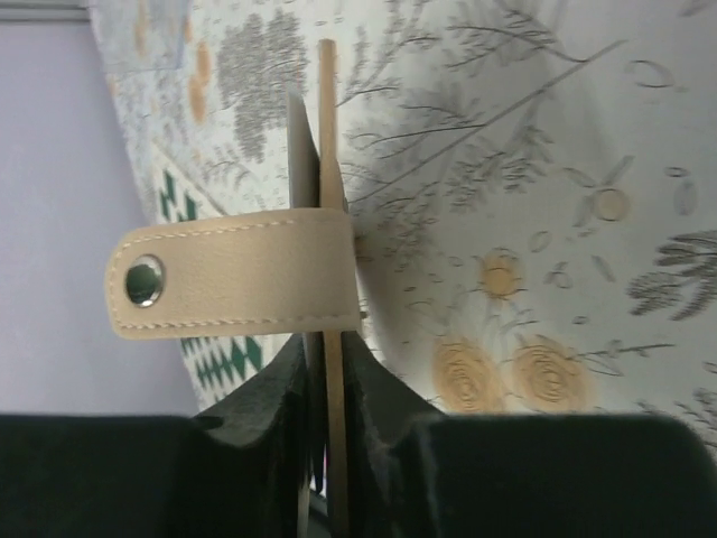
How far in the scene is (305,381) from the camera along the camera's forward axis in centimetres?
10.2

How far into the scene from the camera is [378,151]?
0.217 metres

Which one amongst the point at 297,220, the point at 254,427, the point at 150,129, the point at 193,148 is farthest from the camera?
the point at 150,129

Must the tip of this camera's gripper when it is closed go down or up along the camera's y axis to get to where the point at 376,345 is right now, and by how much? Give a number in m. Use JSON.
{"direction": "down", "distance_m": 0.020}

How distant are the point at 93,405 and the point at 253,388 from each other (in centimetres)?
77.1

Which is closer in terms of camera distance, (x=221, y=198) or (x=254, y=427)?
(x=254, y=427)

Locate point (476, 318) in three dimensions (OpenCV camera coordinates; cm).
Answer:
(4.5, 1.9, 19.1)

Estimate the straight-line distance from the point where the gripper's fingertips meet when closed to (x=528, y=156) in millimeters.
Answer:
84

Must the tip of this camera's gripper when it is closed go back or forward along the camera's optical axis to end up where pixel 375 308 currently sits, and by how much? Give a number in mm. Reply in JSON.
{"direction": "forward", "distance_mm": 99}

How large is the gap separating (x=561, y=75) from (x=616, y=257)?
0.053 metres

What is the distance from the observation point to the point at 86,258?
0.743 meters

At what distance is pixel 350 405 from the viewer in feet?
0.318

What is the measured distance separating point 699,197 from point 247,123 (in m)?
0.272

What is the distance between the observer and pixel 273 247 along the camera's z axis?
3.68 inches

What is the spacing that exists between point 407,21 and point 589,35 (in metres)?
0.075

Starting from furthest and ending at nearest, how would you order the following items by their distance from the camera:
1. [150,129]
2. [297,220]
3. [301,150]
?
[150,129], [301,150], [297,220]

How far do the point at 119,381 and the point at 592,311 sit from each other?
0.771 m

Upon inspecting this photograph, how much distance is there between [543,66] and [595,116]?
0.022 meters

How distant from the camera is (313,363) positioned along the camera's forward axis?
0.360 ft

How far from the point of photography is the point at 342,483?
3.90 inches

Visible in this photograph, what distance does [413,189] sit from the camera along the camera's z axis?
0.666ft

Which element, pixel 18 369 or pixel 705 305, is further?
pixel 18 369

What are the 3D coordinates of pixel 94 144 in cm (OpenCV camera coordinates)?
(-43.4, -20.5, 76.8)

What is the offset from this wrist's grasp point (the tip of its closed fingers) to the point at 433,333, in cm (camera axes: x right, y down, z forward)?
(4.2, 0.8, 6.6)

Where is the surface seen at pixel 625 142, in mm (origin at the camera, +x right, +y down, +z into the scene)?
(69, -33, 130)

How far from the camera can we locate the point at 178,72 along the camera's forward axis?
1.392 feet

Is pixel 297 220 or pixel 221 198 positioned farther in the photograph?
pixel 221 198
